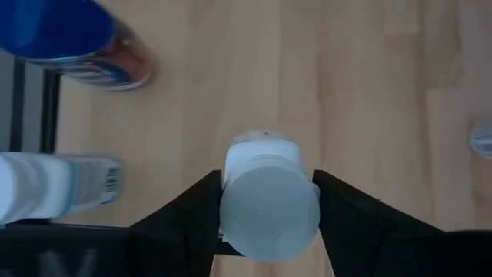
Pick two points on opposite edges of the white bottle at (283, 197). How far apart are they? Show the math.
True span: about 3.5 cm
Opposite edges: (223, 191), (319, 202)
Span in the image = sqrt((319 - 223)^2 + (202 - 191)^2) = 97 px
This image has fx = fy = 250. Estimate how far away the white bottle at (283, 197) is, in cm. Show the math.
Depth = focal length * true span / span in the image = 250 * 3.5 / 97 = 9.0 cm
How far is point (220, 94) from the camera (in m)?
0.203
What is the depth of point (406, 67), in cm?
33.2
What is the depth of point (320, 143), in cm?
33.6
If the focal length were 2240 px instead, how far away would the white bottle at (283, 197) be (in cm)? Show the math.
Depth = focal length * true span / span in the image = 2240 * 3.5 / 97 = 80.8 cm
